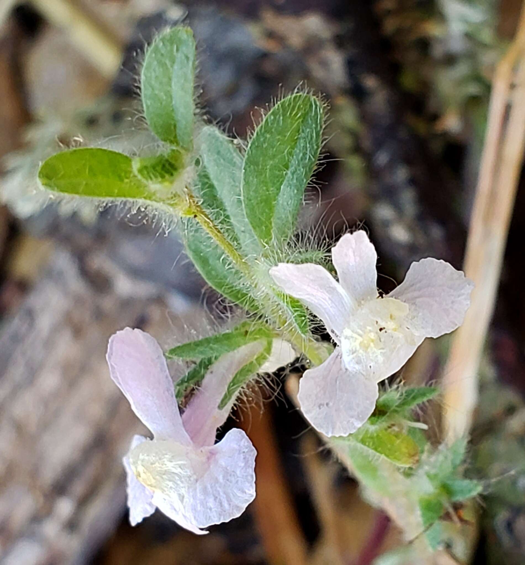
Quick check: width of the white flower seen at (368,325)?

1.1 cm

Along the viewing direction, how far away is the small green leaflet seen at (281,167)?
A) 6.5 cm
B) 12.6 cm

A

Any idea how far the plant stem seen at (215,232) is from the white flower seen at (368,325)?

1.0 cm

